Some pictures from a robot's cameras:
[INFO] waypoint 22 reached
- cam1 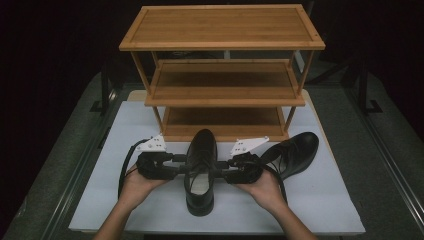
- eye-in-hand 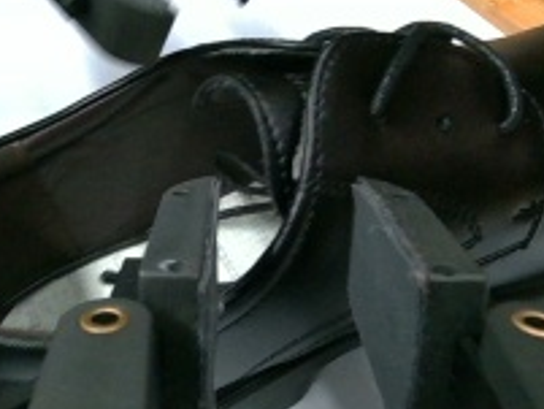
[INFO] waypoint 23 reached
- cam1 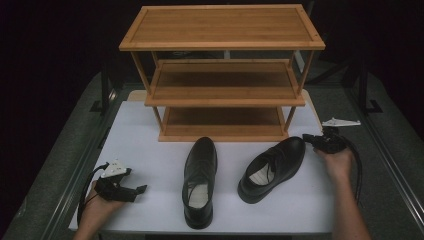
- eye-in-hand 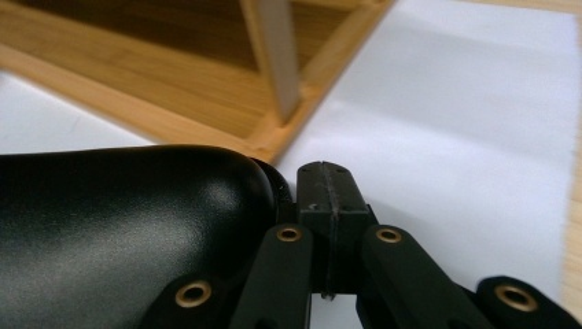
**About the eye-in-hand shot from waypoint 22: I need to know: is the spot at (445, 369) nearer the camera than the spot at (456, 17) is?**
yes

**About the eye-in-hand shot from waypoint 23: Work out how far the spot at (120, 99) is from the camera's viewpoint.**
The camera is 7.6 inches from the spot at (120, 99).

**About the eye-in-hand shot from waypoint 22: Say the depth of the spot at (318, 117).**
Roughly 5.2 inches from the viewpoint.

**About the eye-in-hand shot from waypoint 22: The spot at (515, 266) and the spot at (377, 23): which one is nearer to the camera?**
Closer: the spot at (515, 266)

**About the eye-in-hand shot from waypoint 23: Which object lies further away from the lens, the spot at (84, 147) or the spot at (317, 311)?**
The spot at (84, 147) sits farther back.

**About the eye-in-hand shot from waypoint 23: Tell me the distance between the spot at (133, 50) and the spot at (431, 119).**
Around 8.8 inches, point to point.

